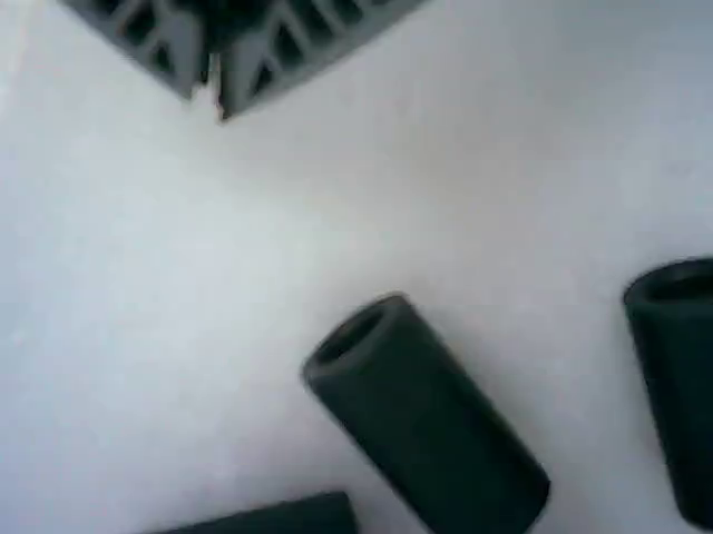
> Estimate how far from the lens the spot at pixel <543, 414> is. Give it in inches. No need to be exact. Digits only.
7
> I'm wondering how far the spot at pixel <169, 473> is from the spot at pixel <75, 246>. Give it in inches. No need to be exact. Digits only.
3
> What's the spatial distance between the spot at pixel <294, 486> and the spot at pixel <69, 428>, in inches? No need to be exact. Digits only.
3
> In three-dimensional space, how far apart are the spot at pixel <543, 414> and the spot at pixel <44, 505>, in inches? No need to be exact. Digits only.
6
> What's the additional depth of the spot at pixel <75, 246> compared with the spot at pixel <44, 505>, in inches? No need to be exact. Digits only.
1
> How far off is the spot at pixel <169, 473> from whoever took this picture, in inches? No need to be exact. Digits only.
6
